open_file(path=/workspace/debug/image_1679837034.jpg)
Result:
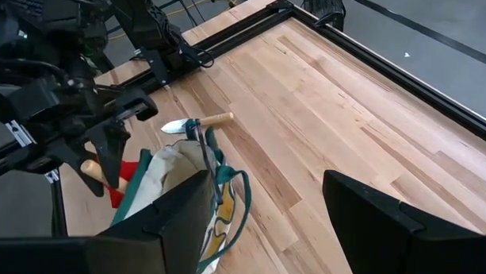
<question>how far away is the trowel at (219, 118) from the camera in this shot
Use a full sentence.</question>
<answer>Judging by eye, the trowel at (219, 118) is 0.557 m from the camera.</answer>
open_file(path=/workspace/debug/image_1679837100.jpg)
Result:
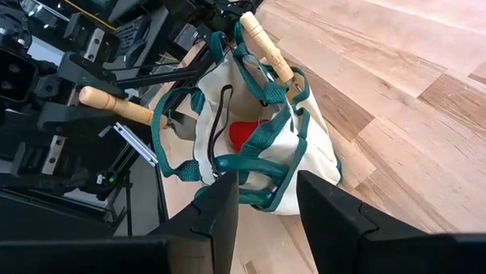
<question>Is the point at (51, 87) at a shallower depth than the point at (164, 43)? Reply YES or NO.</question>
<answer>YES</answer>
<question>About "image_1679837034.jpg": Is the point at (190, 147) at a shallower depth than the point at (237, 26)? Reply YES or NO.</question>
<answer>YES</answer>
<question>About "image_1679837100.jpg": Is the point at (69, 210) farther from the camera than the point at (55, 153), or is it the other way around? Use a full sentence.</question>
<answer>From the camera's viewpoint, the farther of the point at (69, 210) and the point at (55, 153) is the point at (69, 210).</answer>
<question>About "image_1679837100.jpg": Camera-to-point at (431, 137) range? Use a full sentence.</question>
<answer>Seen from the camera, the point at (431, 137) lies at a depth of 0.265 m.</answer>
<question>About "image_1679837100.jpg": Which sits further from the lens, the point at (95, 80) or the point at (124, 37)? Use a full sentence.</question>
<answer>Between the point at (124, 37) and the point at (95, 80), the one lying at greater depth is the point at (124, 37).</answer>
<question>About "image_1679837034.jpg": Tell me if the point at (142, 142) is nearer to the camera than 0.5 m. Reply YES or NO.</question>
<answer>NO</answer>
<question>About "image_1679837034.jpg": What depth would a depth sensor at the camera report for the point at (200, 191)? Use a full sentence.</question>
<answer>The camera sees the point at (200, 191) at a depth of 0.085 m.</answer>
